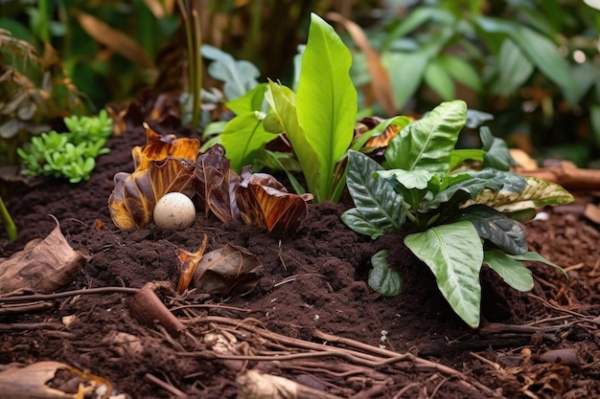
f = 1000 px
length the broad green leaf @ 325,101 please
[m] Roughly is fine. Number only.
0.21
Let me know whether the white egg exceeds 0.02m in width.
Yes
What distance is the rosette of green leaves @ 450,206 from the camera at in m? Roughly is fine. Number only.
1.12
